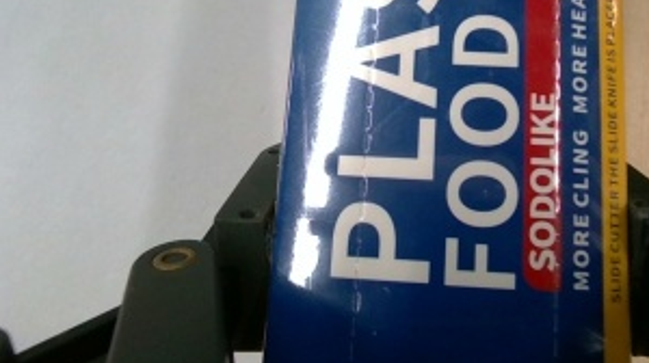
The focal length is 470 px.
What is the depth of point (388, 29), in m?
0.07
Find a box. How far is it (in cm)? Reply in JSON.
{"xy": [446, 320], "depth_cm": 6.5}
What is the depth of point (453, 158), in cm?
6.9
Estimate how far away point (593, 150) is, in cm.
6.9
